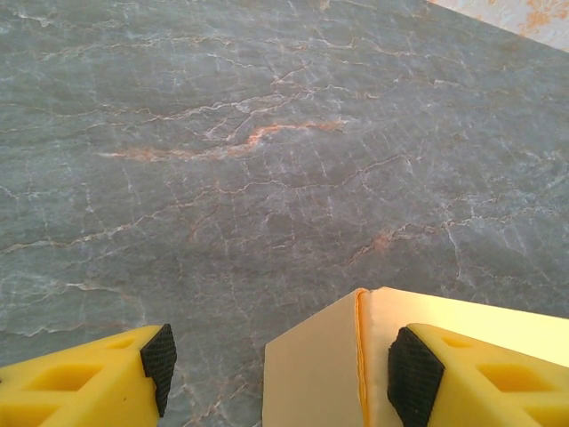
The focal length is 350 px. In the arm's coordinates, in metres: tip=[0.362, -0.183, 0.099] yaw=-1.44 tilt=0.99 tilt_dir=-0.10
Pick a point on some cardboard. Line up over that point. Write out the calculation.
Cardboard: pixel (324, 365)
Going straight down, the gripper lands at: (224, 370)
Error right in the picture ≈ 0.021 m
Error up in the picture ≈ -0.003 m
Picture right, in the arm's axes = (cos(yaw), sin(yaw)) = (cos(-1.44), sin(-1.44)) = (0.130, -0.991)
Picture up, in the arm's axes = (-sin(yaw), cos(yaw)) = (0.991, 0.130)
Move = error right × picture right + error up × picture up = 0.021 × (0.130, -0.991) + (-0.003) × (0.991, 0.130) = (0.000, -0.021) m
Target = tip + move = (0.362, -0.183) + (0.000, -0.021) = (0.362, -0.204) m
Length of the move = √(0.000² + (-0.021)²) = 0.021 m
Lined up already (within 0.02 m)? 0.021 ≥ 0.02, so no
